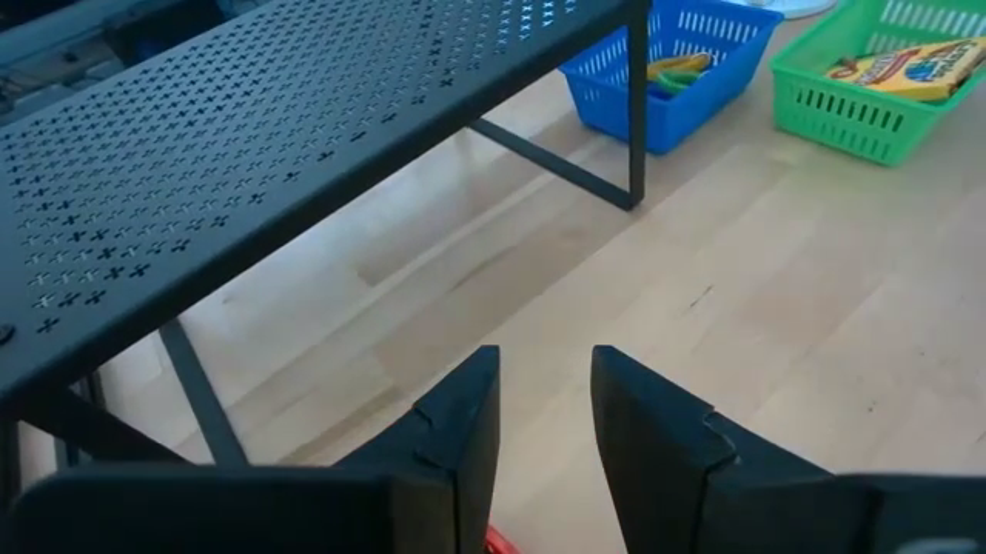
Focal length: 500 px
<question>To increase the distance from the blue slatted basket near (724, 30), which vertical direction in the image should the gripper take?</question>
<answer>down</answer>
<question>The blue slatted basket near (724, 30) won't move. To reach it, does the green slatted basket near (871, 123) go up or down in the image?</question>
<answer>up</answer>
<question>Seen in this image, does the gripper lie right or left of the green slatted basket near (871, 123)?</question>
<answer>left</answer>
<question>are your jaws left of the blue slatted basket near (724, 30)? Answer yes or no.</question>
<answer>yes</answer>
